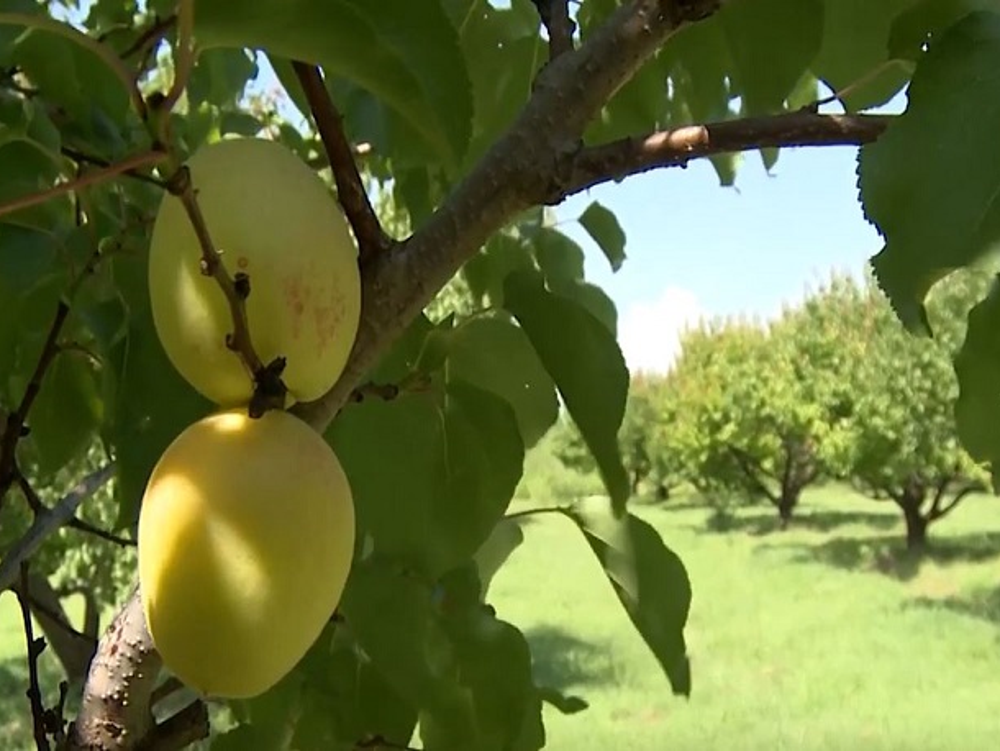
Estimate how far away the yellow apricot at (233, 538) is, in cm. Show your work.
Endpoints: (242, 411), (242, 700)
Actual size ≈ 6.6 cm
Apparent size = 700 - 411 = 289 px
Focal length ≈ 1250 px
Depth = focal length * actual size / apparent size = 1250 * 6.6 / 289 = 28.5 cm
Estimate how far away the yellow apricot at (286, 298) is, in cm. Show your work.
Endpoints: (240, 137), (240, 406)
Actual size ≈ 6.4 cm
Apparent size = 406 - 137 = 269 px
Depth = focal length * actual size / apparent size = 1250 * 6.4 / 269 = 29.7 cm
